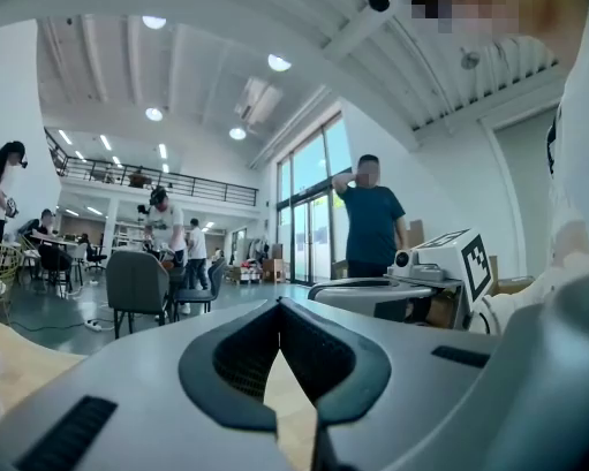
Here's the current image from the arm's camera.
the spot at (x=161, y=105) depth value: 375.8 centimetres.
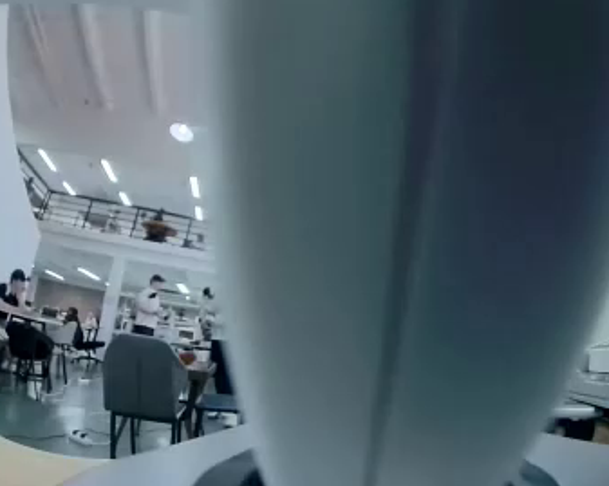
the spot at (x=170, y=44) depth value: 430.1 centimetres.
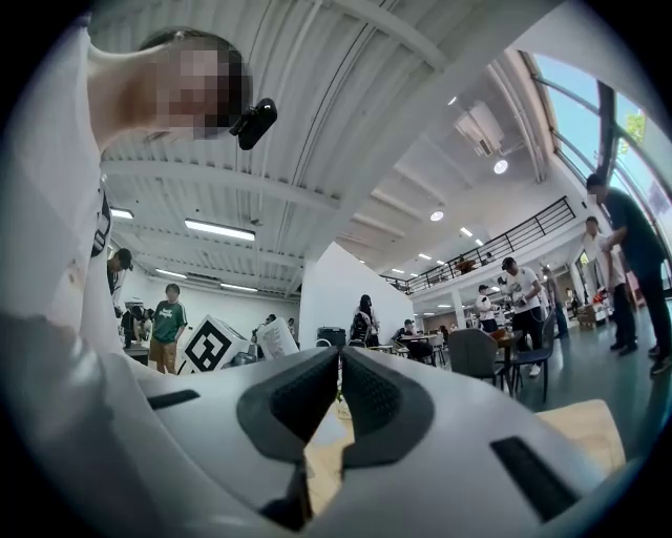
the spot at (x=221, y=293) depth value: 439.6 centimetres.
